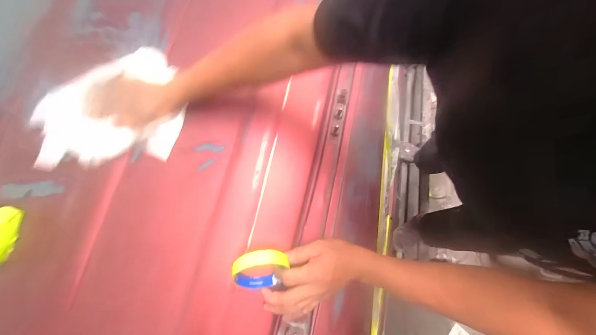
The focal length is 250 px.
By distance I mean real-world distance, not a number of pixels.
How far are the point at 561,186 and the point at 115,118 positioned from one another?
86.2 cm

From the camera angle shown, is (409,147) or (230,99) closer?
(230,99)

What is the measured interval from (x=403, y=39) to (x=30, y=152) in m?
0.601

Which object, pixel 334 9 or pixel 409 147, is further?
pixel 409 147

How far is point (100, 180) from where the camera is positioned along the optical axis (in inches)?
16.78

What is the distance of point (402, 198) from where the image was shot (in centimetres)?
132.4

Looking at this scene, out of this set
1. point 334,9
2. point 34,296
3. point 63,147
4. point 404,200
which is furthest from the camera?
point 404,200

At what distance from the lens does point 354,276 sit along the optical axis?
14.92 inches

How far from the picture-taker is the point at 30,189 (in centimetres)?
42.3

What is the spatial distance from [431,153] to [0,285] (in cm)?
121.5

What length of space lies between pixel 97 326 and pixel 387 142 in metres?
0.636

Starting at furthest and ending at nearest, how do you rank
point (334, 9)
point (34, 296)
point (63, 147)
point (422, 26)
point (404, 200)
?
1. point (404, 200)
2. point (63, 147)
3. point (34, 296)
4. point (334, 9)
5. point (422, 26)

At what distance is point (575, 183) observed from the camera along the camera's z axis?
1.633 feet

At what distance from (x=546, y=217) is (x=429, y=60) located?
20.37 inches

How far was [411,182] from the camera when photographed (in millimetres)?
1539

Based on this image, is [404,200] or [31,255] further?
[404,200]

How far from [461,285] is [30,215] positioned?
2.184ft

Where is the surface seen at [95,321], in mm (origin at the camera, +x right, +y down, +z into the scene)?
(-296, 226, 367)

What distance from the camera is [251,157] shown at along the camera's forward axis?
1.638 feet

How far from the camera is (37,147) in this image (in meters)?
0.430

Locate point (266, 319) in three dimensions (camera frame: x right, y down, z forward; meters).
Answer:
(-0.051, 0.248, 0.410)

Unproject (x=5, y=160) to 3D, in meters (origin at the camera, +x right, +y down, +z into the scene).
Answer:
(-0.508, -0.011, 0.435)

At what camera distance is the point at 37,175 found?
42.6 cm
